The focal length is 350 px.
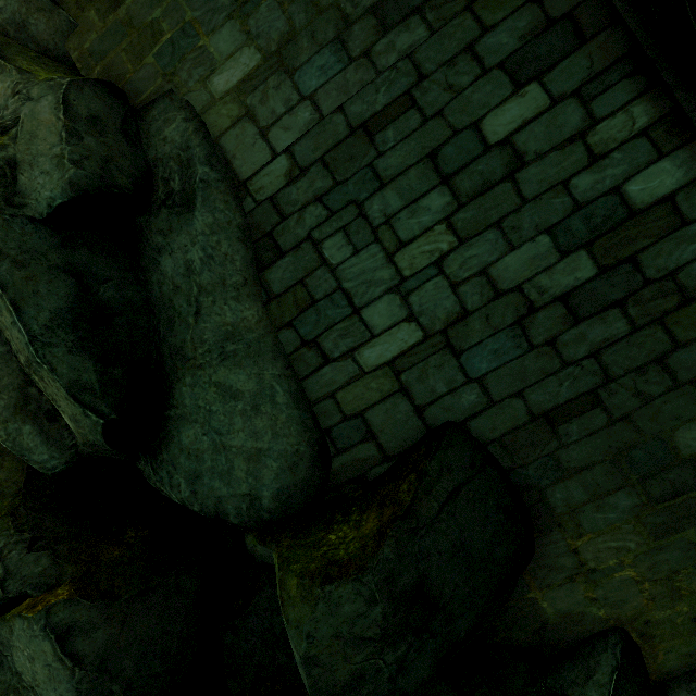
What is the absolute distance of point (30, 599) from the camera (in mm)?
5527

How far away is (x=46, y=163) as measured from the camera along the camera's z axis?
4.93 m

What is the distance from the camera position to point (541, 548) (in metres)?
4.99

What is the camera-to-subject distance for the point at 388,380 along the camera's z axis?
523 centimetres

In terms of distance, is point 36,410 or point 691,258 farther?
point 36,410

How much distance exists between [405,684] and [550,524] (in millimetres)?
2793

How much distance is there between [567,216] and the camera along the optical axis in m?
4.62

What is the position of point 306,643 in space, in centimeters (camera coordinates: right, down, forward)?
(-45, 320, 377)

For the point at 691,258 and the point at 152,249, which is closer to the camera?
the point at 691,258

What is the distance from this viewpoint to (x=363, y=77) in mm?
4980

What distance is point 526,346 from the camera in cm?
483

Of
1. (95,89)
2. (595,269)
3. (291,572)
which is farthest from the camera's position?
(95,89)

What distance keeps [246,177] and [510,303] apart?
14.4 ft

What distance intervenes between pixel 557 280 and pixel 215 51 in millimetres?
6116

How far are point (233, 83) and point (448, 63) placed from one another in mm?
3199

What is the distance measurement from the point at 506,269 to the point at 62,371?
617 centimetres

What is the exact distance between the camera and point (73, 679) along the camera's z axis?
5.04 meters

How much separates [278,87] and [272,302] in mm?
3212

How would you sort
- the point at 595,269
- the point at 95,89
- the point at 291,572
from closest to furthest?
the point at 291,572 < the point at 595,269 < the point at 95,89

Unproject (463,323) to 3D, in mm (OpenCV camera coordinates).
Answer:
(1652, -349, 4965)

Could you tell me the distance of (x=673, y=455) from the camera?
181 inches

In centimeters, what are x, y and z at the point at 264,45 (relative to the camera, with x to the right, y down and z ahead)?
(-125, -454, 521)

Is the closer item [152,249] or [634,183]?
[634,183]
